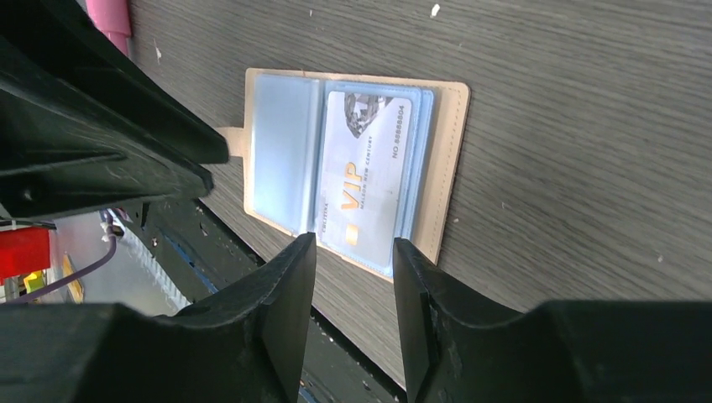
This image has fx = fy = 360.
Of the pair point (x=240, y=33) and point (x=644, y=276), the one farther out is point (x=240, y=33).
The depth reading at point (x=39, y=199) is 0.156m.
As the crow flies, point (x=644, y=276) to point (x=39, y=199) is 0.246m.
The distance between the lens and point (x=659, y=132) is 0.122m.
